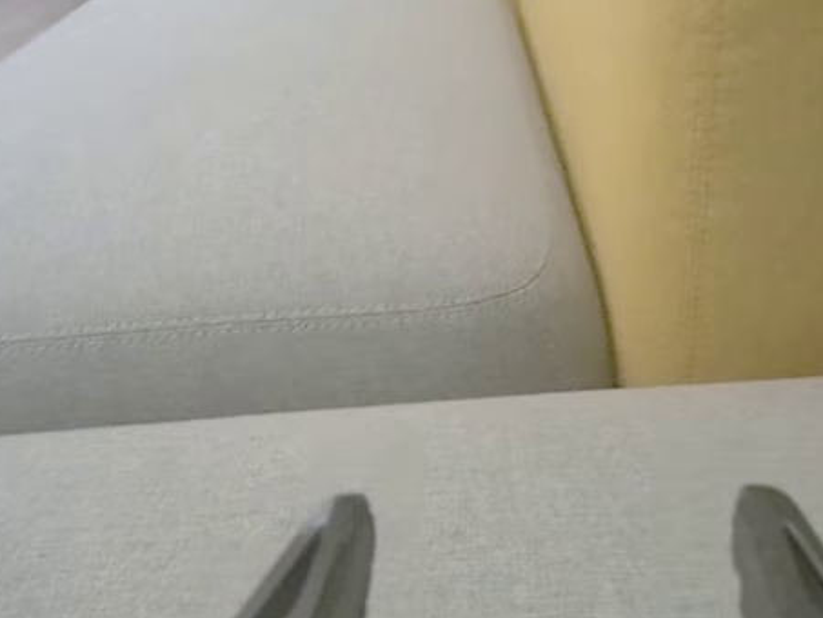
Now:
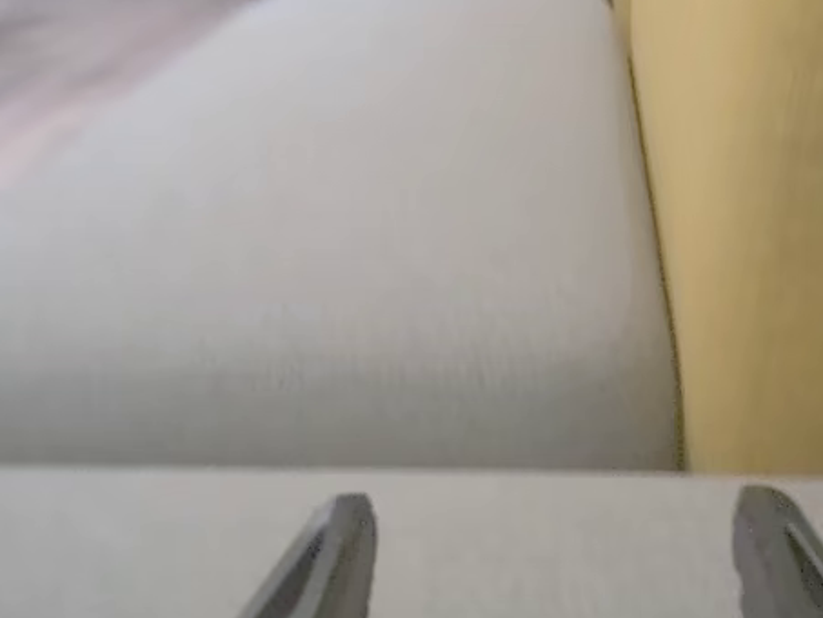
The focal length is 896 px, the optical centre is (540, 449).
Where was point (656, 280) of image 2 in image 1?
[573, 213]
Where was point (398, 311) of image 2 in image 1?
[305, 255]
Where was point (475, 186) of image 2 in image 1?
[374, 130]
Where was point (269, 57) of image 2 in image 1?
[140, 25]
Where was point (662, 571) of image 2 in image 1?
[619, 470]
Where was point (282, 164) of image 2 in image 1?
[163, 121]
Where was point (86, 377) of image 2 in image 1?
out of view
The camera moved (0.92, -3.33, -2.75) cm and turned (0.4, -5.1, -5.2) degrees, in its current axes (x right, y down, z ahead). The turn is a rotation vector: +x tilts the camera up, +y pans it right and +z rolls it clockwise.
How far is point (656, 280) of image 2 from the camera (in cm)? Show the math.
Match in image 1: (573, 213)
Lens distortion: small
Without the rotation = (573, 213) rotated by (-0.4, 5.1, 5.2) degrees = (674, 225)
Disparity in y = 225 - 280 = -55 px
Pixels from centre = 225 - 449 = -224 px
Depth = (focal length * move down - pixels from centre * move ahead) / disparity = (896 * (-3.33) - (-224) * (-2.75)) / (-55) = (-2983.68 - 616) / (-55) = -3599.68 / (-55) = 65.4 cm
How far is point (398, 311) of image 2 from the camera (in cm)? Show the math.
Match in image 1: (305, 255)
Lens distortion: small
Without the rotation = (305, 255) rotated by (-0.4, 5.1, 5.2) degrees = (406, 248)
Disparity in y = 248 - 311 = -63 px
Pixels from centre = 248 - 449 = -201 px
Depth = (focal length * move down - pixels from centre * move ahead) / disparity = (896 * (-3.33) - (-201) * (-2.75)) / (-63) = (-2983.68 - 552.75) / (-63) = -3536.43 / (-63) = 56.1 cm
